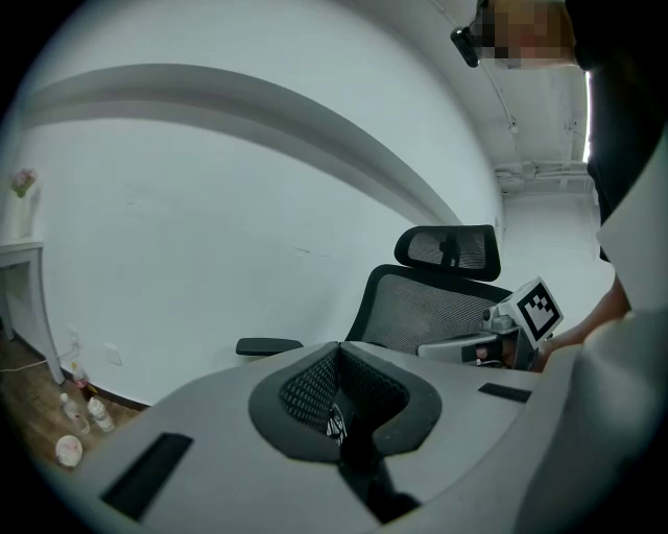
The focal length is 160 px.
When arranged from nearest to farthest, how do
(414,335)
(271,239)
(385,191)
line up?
(414,335), (271,239), (385,191)

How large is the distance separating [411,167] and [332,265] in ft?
1.893

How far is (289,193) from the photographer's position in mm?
536

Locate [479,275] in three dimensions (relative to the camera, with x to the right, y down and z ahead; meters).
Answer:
(0.377, 0.027, 0.322)

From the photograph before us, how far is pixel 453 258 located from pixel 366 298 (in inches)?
13.35

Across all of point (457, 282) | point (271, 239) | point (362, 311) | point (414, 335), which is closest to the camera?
point (457, 282)

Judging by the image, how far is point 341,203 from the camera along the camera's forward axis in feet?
2.106

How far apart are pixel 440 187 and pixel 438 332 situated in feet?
2.649

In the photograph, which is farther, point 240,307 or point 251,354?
point 240,307

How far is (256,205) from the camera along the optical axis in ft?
1.604

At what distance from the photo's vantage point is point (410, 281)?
0.504m

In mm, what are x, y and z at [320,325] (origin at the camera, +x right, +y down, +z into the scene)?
(-58, 271, 678)

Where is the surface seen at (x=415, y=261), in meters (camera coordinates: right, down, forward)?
(0.285, -0.015, 0.512)

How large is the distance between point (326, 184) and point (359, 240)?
0.938ft

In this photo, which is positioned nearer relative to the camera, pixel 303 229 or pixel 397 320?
pixel 397 320

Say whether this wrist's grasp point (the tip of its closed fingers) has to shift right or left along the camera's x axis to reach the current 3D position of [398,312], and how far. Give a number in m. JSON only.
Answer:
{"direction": "right", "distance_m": 0.207}

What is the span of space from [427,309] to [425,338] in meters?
0.086

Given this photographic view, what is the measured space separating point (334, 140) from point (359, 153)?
0.414 feet

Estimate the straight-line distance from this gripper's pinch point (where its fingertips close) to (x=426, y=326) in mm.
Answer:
406

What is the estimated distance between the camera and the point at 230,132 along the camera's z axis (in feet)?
1.287

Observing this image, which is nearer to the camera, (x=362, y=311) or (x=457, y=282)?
(x=457, y=282)

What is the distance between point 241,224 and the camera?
1.562 ft

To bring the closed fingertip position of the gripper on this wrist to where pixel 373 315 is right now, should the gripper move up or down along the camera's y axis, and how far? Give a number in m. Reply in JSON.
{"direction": "down", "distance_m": 0.134}

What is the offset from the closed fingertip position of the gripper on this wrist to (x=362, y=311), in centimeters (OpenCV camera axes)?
(10.3, 12.4, 47.9)

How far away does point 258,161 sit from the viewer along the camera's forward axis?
1.516ft

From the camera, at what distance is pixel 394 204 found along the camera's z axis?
0.786 m

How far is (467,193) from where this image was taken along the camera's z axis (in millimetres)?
967
